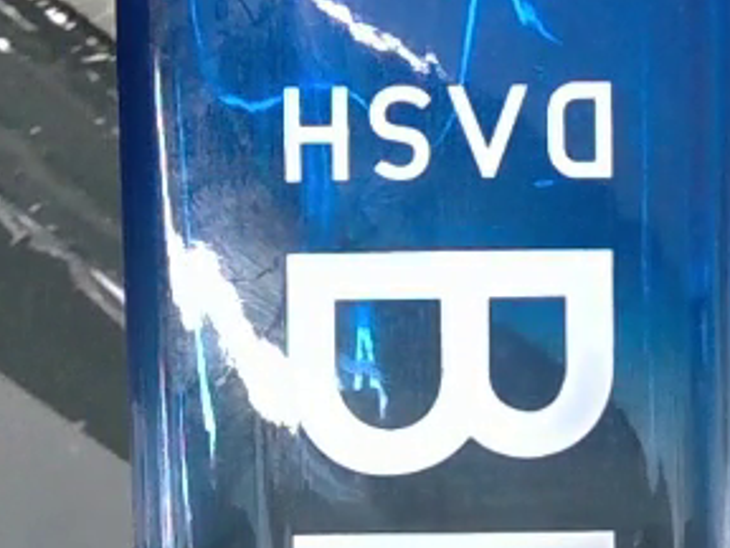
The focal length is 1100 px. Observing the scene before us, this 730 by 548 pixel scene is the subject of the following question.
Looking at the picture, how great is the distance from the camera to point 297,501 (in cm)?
10.0

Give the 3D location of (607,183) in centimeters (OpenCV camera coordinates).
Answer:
(2.2, -0.8, 9.7)

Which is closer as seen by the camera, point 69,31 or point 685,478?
point 685,478

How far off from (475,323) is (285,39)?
0.031m

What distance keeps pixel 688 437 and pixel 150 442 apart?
49mm

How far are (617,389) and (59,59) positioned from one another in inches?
11.54

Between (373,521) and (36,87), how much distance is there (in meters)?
0.291

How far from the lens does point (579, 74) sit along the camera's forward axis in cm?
9.9

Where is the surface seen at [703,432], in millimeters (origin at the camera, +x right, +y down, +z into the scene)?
(30, 14, 95)

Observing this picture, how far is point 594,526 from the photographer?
0.095m

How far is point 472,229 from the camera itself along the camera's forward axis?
9.9cm

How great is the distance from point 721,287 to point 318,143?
0.126 feet

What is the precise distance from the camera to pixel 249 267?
0.102 metres

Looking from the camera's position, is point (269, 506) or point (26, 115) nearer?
point (269, 506)

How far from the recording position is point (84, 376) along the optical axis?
384mm

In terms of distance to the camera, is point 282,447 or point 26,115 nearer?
point 282,447

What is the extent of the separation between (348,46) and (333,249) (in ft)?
0.060

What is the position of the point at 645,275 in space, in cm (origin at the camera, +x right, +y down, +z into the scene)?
(2.5, 0.0, 9.6)

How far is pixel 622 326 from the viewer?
9.6 centimetres

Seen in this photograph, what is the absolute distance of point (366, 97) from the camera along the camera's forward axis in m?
0.101

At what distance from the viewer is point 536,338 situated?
97 mm
